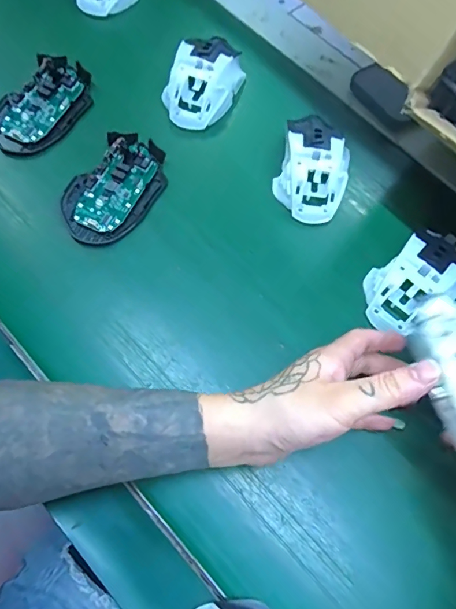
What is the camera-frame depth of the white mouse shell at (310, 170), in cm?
41.2
